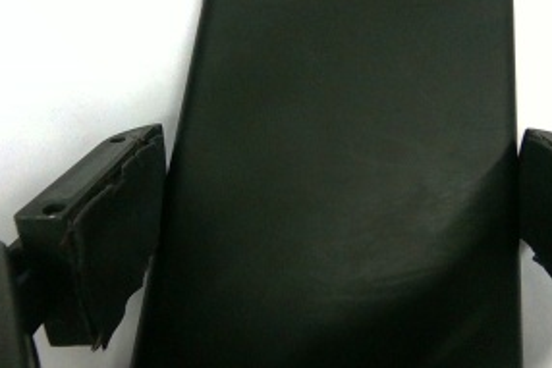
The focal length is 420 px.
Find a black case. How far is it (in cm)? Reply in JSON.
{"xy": [336, 261], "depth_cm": 8.7}
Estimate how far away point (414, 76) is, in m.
0.094
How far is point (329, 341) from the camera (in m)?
0.083
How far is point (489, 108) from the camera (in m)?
0.091
